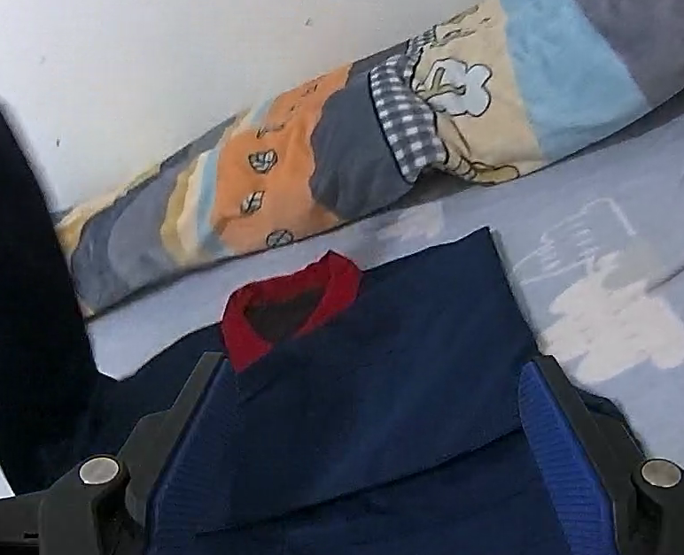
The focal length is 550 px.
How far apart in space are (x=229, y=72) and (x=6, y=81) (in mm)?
635

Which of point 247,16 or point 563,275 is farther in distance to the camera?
point 247,16

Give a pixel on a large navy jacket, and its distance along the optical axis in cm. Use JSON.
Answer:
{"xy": [387, 461], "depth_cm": 37.7}

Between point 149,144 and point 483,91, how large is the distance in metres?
0.94

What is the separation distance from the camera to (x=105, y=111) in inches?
47.74

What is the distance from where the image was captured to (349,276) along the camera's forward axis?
0.57 metres

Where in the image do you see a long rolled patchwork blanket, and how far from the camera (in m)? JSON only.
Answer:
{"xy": [431, 116], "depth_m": 0.602}

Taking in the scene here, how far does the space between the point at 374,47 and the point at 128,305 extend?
0.73m

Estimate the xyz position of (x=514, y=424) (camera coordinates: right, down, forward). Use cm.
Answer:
(11.1, 9.9, 33.9)

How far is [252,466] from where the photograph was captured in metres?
0.43

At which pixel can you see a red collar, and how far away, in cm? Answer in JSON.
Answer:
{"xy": [291, 304], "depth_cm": 61.3}

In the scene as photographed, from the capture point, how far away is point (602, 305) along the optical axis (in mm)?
388

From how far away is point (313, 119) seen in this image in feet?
2.44

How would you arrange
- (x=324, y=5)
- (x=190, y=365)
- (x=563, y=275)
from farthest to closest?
(x=324, y=5)
(x=190, y=365)
(x=563, y=275)

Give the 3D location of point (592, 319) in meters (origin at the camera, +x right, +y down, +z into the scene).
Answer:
(0.188, 0.036, 0.383)

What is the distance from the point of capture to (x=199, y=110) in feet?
3.95

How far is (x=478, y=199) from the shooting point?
1.994ft

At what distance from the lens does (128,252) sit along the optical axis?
2.594ft

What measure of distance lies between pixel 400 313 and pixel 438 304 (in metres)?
0.04

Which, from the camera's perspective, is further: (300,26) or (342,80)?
(300,26)
